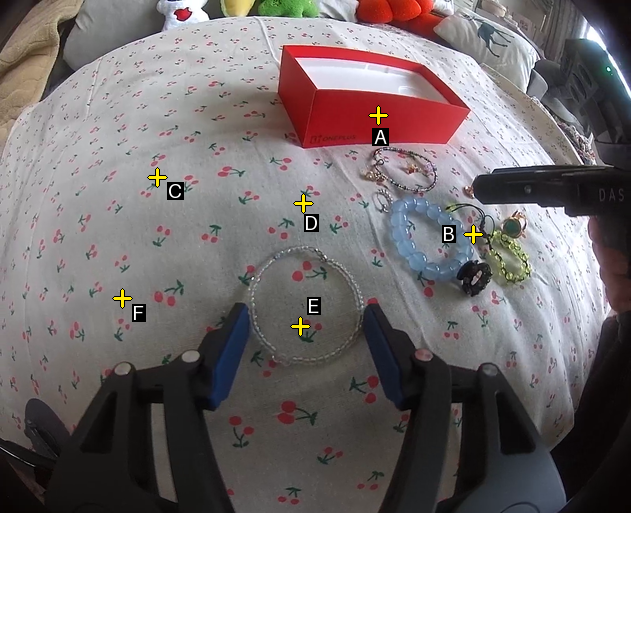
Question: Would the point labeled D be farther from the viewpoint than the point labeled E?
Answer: Yes.

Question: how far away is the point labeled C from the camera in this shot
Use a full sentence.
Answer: The distance from the camera to the point labeled C is 14.6 cm.

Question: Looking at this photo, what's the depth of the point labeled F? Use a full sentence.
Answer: The depth at the point labeled F is 10.8 cm.

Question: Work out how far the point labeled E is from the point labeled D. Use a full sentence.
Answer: The distance of the point labeled E from the point labeled D is about 7.5 cm.

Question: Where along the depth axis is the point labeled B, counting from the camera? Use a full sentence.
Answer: Along the camera's viewing axis, the point labeled B is 16.3 cm out.

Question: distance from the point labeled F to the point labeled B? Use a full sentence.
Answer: The actual distance between the point labeled F and the point labeled B is close to 25.0 cm.

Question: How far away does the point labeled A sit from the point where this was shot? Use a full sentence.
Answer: From the lens, the point labeled A is about 16.8 cm away.

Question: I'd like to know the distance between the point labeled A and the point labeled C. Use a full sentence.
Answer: Measured point to point, the point labeled A and the point labeled C are 17.6 cm apart.

